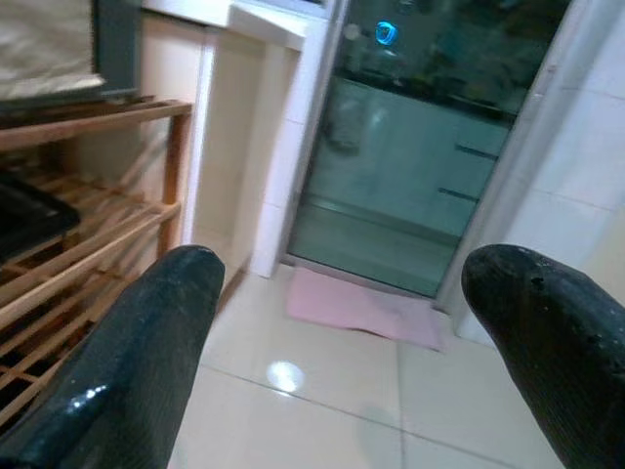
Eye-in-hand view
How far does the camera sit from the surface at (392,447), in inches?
Somewhere near 34.7 in.
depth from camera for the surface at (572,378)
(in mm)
Its depth is about 67 mm.
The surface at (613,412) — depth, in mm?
That's 60 mm.
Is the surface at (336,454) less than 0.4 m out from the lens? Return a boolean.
false
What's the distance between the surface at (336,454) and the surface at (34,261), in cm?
68.4 cm or so.
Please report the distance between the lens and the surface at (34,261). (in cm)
About 53.5 cm from the camera.
